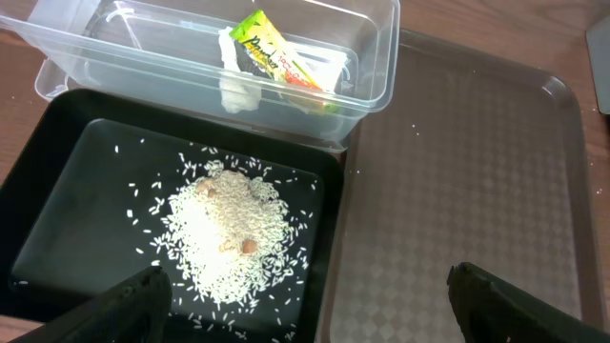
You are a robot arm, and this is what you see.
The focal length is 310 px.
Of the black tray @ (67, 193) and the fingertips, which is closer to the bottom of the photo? the fingertips
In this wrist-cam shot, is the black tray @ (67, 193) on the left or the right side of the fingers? left
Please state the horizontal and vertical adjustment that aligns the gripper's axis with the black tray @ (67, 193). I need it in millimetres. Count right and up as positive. (-221, -71)
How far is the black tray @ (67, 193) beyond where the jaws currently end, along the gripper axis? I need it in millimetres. 174
